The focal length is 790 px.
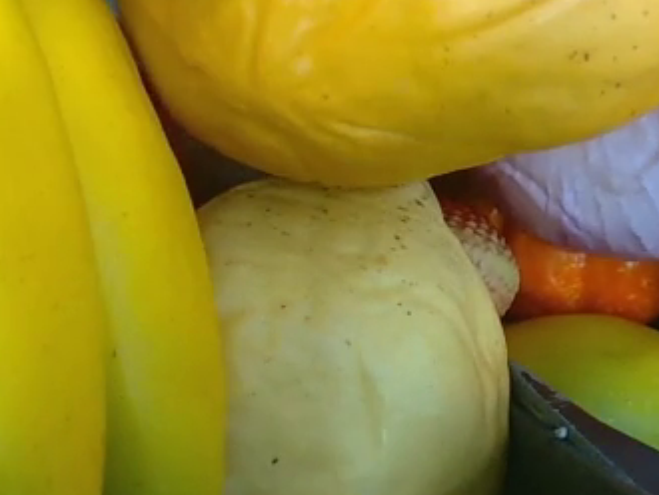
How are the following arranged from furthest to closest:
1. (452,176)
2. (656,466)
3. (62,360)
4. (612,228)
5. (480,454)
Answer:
(452,176) → (612,228) → (480,454) → (656,466) → (62,360)

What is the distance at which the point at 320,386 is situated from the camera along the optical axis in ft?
0.342

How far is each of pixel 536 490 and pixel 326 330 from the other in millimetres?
37

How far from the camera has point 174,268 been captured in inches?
3.56

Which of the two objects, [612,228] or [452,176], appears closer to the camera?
[612,228]

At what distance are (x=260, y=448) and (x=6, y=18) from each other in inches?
2.38

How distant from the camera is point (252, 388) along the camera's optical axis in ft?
0.342

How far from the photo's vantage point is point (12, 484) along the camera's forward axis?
66mm

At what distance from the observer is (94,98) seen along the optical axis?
0.285 ft

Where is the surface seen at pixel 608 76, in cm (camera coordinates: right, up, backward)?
(3.3, 2.0, -9.6)

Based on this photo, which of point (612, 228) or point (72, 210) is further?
point (612, 228)

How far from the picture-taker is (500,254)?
0.170 metres

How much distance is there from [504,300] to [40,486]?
122 millimetres

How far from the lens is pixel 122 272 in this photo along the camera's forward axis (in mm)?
85

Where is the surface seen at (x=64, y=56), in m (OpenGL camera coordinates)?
(-0.029, 0.021, -0.085)

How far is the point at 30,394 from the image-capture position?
2.67 inches

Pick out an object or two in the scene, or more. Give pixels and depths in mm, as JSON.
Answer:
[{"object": "pale yellow fruit", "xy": [352, 412], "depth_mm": 104}]

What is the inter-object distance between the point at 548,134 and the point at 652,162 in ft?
0.134
